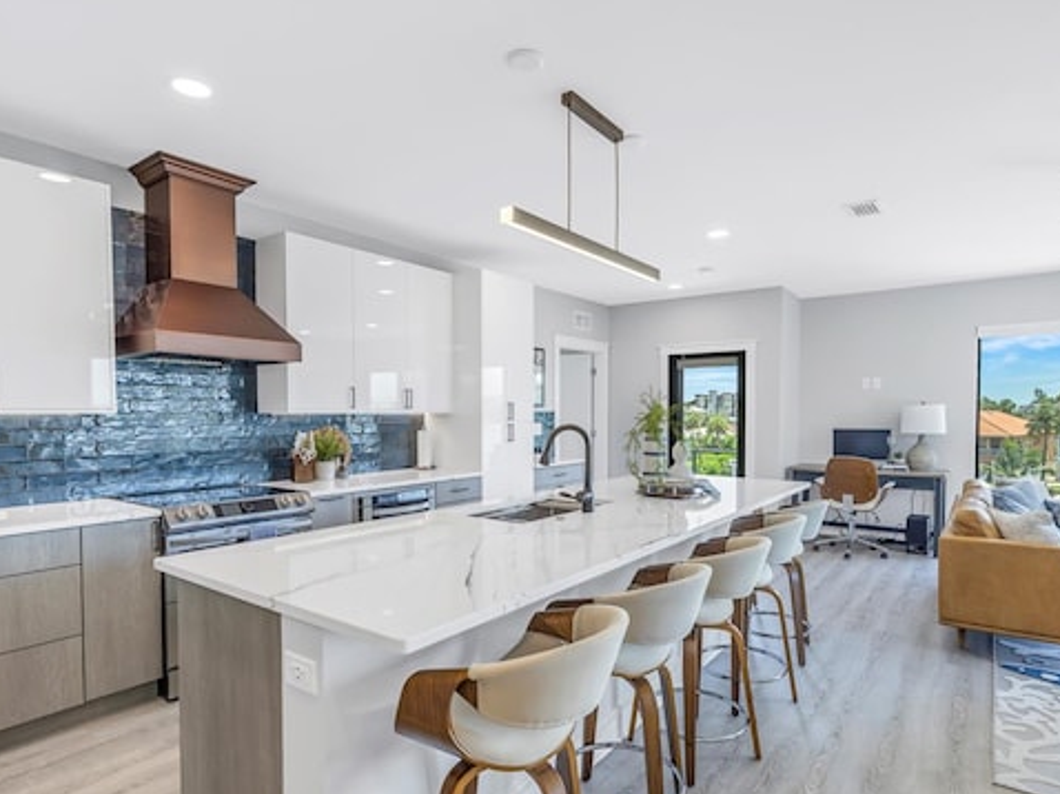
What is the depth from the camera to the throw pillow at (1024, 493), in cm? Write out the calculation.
Edge pixels: (993, 493), (1049, 494)
Real size across the line of sight ≈ 41.4 cm
Size in the image = √((1049 − 993)² + (494 − 493)²) = 56 px
Focal length ≈ 660 px
Depth = focal length × real size ÷ size in the image = 660 × 41.4 ÷ 56 = 487.9 cm
